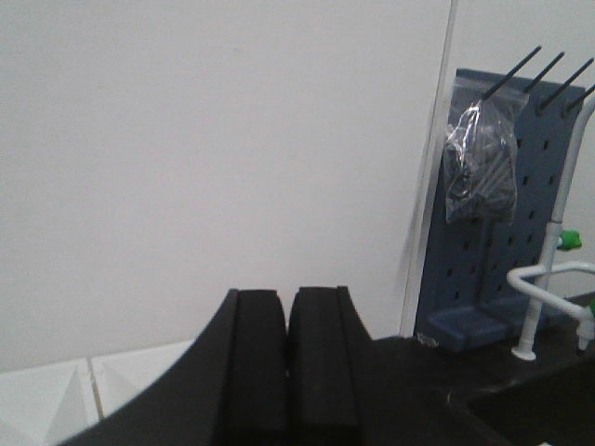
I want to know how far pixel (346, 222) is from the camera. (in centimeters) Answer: About 82.4 cm
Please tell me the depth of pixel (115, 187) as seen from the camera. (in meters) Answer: About 0.624 m
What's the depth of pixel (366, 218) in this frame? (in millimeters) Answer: About 844 mm
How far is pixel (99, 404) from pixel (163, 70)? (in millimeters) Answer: About 417 mm
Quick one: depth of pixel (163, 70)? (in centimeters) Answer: About 61.3 cm
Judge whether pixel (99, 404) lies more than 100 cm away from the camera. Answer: No
